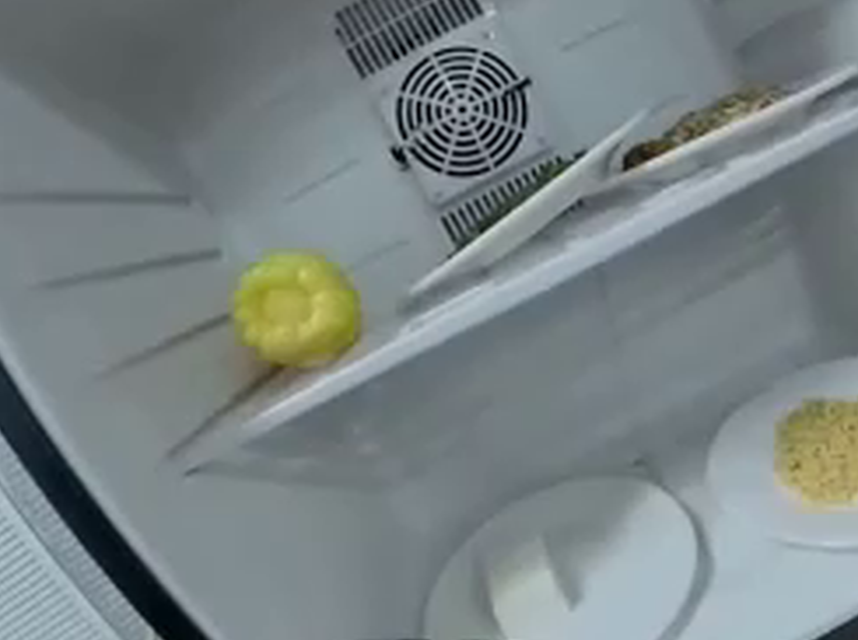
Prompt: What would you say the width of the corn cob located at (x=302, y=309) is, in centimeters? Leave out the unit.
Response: 4.9

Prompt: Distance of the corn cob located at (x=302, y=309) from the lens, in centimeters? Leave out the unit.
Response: 19.5

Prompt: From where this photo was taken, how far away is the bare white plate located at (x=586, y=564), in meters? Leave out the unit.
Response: 0.273

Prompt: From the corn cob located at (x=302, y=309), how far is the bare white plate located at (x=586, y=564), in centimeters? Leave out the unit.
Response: 19.6

